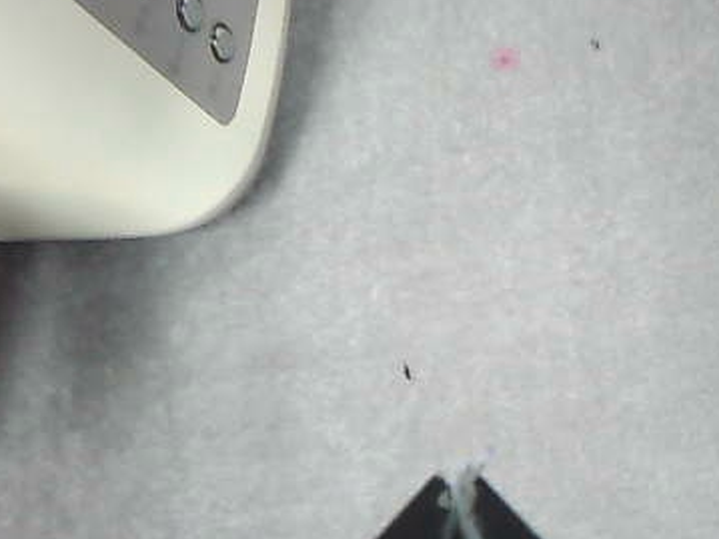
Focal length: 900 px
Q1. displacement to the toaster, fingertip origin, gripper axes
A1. 5 in to the left, 2 in up and 6 in forward

